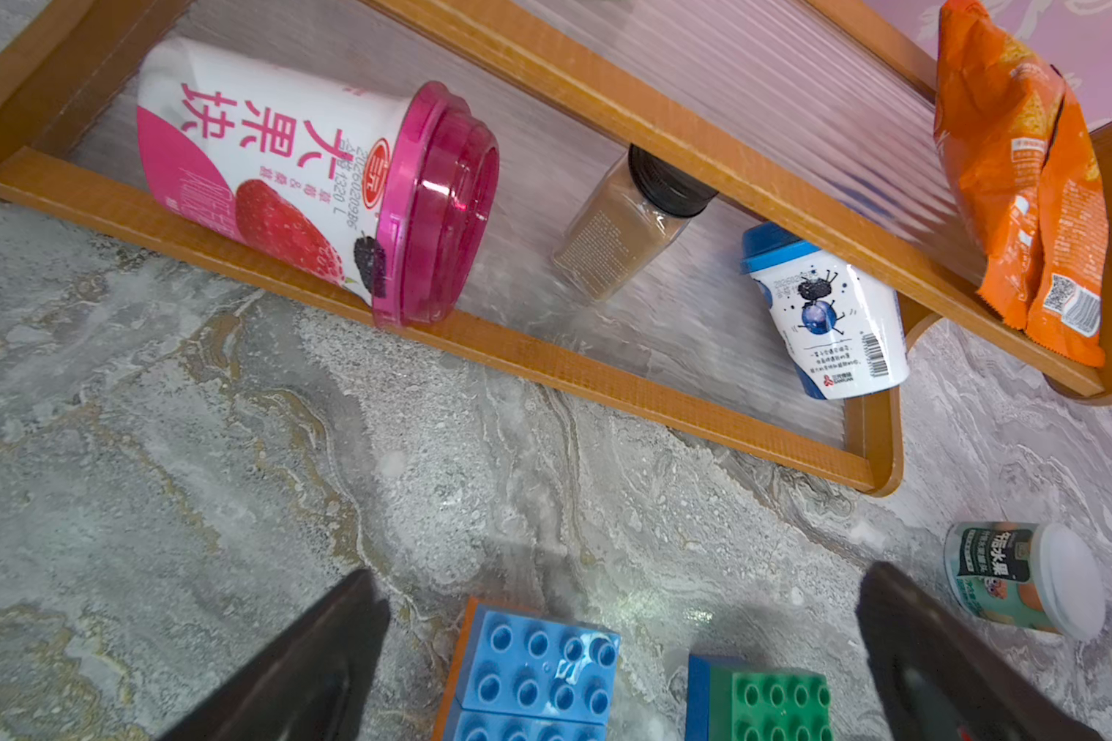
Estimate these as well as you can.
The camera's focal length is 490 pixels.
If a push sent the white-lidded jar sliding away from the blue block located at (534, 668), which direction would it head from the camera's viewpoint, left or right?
right
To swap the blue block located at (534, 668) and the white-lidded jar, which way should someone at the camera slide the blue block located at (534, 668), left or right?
right
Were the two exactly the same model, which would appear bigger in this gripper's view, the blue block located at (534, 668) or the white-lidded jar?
the blue block
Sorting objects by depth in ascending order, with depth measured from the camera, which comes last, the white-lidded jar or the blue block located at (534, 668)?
the white-lidded jar
